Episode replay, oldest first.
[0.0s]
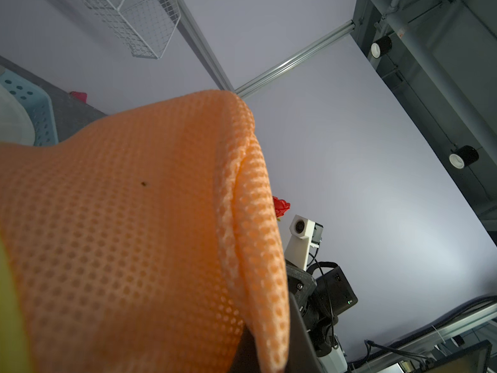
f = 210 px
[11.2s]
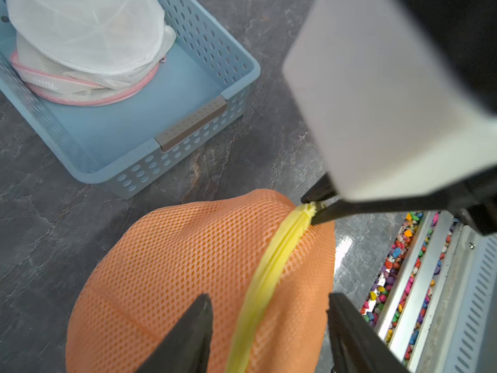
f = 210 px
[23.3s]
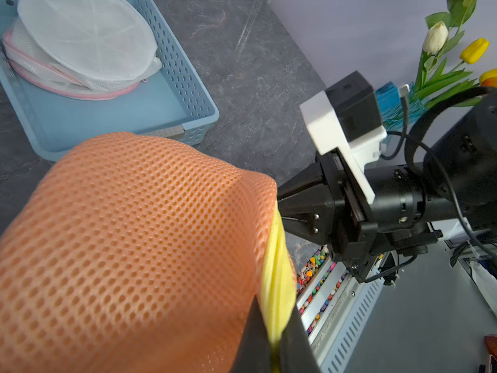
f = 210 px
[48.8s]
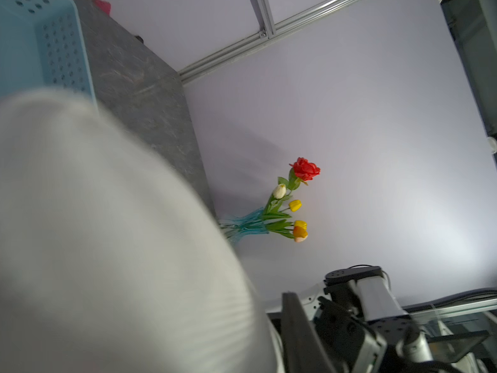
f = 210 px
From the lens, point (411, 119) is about 654 millimeters away.
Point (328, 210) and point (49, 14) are 778 millimeters apart.
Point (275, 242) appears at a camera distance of 787 millimeters.
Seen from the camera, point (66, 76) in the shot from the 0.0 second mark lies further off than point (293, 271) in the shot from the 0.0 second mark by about 343 millimeters.
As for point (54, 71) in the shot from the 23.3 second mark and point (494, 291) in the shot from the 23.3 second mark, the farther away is point (494, 291) in the shot from the 23.3 second mark.
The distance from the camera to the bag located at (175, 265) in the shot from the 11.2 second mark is 128 millimeters.
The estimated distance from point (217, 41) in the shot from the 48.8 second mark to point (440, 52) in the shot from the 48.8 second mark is 741 millimeters.
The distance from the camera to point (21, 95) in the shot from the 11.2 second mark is 221 millimeters.
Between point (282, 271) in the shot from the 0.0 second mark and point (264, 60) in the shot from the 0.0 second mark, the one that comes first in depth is point (282, 271) in the shot from the 0.0 second mark.
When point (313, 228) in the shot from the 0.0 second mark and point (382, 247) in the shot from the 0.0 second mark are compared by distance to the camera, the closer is point (313, 228) in the shot from the 0.0 second mark.
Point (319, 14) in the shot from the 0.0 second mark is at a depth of 723 millimeters.
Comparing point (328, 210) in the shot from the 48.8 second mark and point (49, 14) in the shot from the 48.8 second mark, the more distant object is point (328, 210) in the shot from the 48.8 second mark.
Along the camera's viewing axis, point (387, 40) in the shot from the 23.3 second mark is 529 millimeters out.
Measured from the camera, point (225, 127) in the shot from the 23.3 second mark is 436 millimeters away.
